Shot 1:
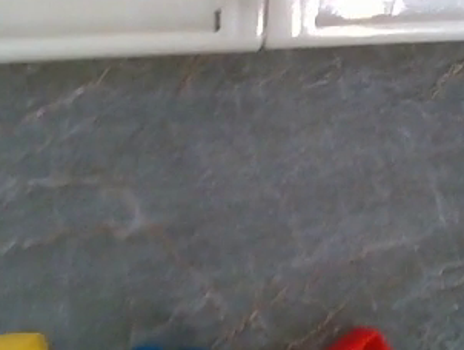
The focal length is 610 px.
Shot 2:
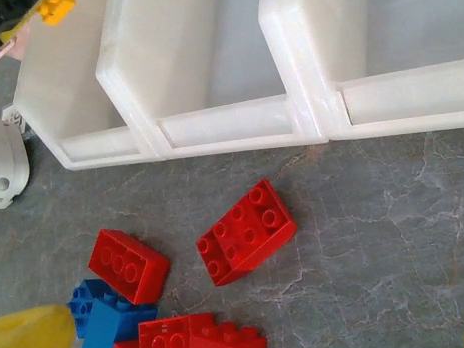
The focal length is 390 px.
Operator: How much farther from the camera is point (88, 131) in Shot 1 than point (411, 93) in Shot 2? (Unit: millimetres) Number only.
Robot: 68
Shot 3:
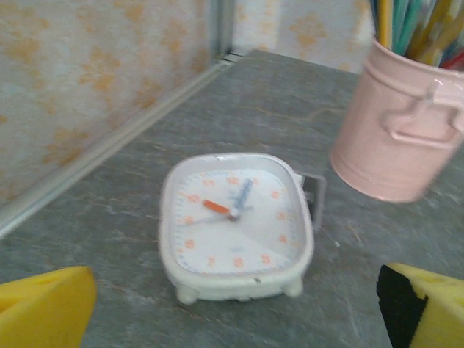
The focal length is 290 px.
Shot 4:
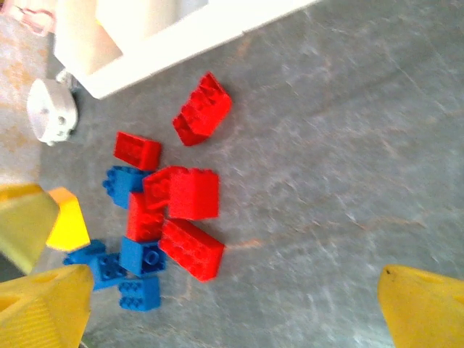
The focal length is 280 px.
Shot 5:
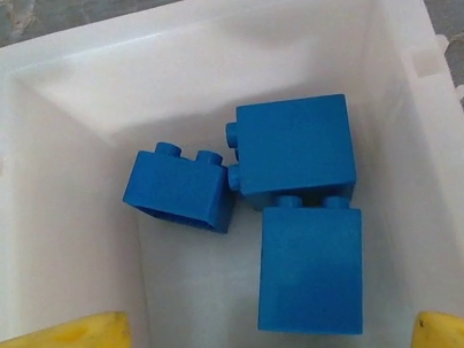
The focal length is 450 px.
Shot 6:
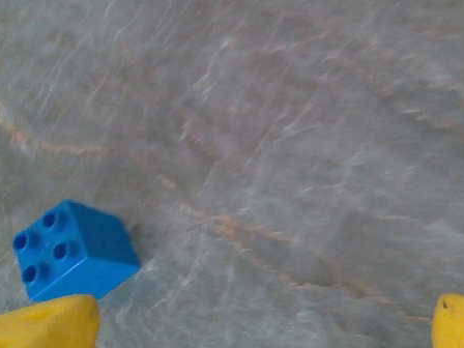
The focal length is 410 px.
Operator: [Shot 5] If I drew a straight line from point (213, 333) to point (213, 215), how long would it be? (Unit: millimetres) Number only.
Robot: 49
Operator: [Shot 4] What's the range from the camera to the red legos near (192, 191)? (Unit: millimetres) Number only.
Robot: 233
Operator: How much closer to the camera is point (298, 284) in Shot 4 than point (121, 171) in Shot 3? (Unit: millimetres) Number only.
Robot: 56
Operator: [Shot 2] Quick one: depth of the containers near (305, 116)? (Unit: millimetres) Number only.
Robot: 186
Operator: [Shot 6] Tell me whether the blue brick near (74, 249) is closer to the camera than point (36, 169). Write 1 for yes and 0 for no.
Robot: 1
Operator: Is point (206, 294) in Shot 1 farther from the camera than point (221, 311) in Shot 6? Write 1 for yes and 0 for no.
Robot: 1
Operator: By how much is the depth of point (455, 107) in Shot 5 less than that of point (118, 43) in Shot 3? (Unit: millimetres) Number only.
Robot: 234
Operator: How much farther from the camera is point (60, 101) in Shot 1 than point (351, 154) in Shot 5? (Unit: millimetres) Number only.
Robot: 78
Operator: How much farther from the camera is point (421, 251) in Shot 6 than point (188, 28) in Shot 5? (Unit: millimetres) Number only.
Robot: 40
